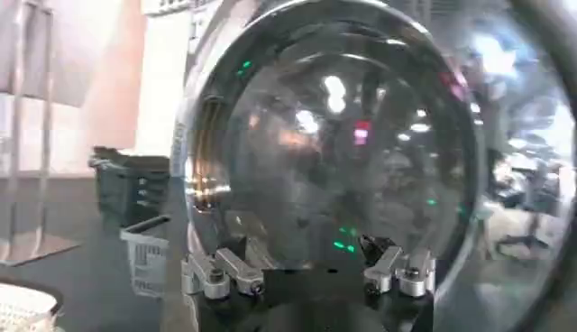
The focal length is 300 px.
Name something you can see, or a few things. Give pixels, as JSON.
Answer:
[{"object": "dryer door", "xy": [334, 135]}]

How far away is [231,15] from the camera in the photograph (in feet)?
1.545
